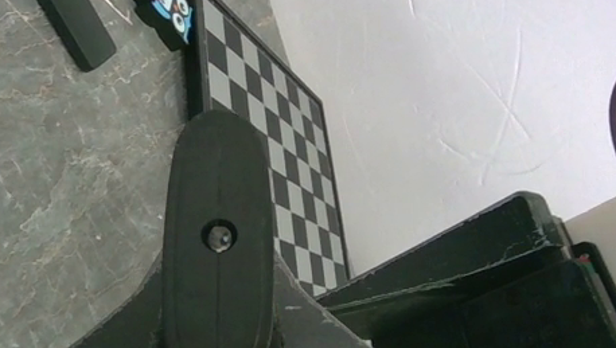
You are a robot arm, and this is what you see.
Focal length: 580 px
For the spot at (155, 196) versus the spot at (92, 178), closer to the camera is the spot at (92, 178).
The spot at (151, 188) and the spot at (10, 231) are 138 millimeters apart.
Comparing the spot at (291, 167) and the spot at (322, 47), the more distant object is the spot at (322, 47).
